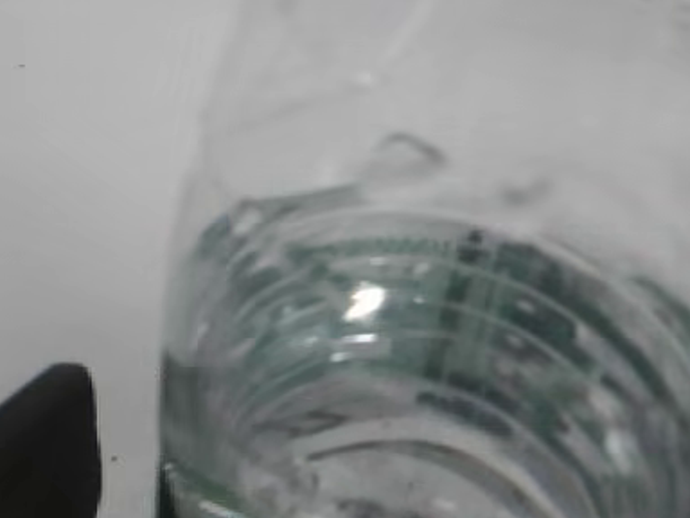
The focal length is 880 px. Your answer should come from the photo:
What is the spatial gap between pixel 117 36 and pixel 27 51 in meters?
0.036

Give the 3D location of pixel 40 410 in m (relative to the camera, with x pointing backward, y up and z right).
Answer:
(-0.105, -0.017, -0.035)

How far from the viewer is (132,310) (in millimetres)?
223

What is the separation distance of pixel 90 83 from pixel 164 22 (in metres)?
0.065

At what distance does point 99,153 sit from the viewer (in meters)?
0.276

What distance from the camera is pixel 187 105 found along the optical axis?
312mm

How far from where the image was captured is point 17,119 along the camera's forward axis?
283mm

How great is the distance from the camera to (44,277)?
8.84 inches

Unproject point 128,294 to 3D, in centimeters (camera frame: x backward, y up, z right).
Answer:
(-22.8, -0.9, -5.5)

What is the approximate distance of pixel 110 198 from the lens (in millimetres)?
258

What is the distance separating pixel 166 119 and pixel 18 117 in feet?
0.152

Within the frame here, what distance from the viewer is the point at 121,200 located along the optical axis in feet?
0.849

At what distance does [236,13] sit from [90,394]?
29.1 cm

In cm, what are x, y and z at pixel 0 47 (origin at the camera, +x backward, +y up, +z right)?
(-32.2, 7.7, -12.5)

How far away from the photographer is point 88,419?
0.119 m

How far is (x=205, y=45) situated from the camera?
1.153ft
